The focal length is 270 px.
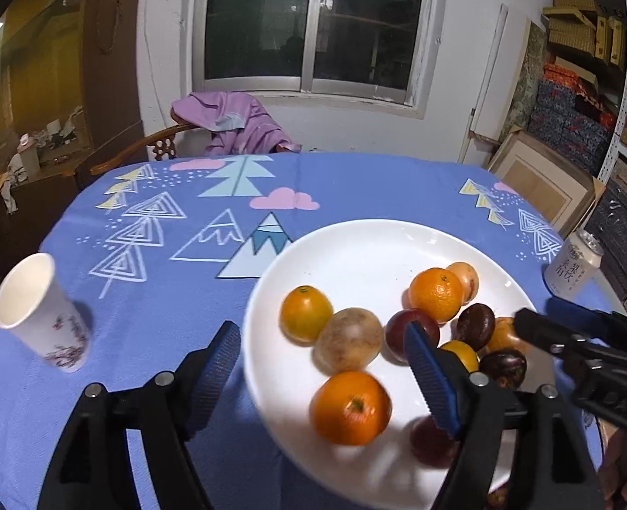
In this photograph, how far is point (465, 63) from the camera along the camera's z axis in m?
0.920

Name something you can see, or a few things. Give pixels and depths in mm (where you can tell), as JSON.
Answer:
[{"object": "blue tablecloth", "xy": [369, 179], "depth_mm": 400}, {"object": "wooden chair", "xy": [151, 142], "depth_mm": 780}, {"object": "window", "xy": [312, 31]}, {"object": "purple garment", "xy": [238, 122], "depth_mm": 820}]

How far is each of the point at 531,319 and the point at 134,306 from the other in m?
0.304

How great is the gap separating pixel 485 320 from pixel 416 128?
1.286 meters

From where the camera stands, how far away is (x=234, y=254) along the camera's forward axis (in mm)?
265

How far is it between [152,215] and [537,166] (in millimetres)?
1467

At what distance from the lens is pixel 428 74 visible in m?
1.016

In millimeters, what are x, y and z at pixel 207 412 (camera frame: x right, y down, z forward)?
(-37, 53, 75)

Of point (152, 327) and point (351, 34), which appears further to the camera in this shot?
point (351, 34)

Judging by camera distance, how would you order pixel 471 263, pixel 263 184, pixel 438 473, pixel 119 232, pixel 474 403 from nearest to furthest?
pixel 474 403 → pixel 438 473 → pixel 471 263 → pixel 119 232 → pixel 263 184

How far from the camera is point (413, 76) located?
3.540 feet

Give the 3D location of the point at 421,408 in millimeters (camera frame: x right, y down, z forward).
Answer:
(76, 108, 156)

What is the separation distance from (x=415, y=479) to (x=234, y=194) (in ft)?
1.178

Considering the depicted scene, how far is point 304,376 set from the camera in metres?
0.172

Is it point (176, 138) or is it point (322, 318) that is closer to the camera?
point (322, 318)

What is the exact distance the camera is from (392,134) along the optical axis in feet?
3.957

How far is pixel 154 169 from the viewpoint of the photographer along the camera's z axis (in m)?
0.390

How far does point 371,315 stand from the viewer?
0.161 m
